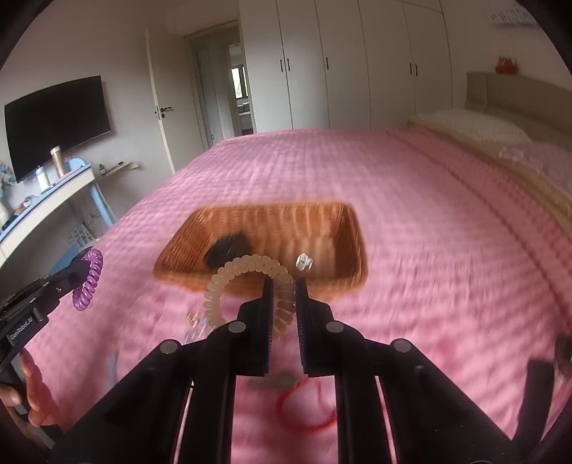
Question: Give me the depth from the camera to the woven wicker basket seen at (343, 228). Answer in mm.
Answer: Roughly 339 millimetres.

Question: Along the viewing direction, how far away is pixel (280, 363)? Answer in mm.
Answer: Around 210 millimetres.

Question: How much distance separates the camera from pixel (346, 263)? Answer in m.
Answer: Approximately 0.284 metres.

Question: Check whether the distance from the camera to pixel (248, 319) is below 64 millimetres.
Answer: no

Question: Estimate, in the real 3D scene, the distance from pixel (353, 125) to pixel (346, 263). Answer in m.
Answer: It comes to 1.971 metres.

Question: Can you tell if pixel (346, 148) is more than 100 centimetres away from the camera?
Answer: no

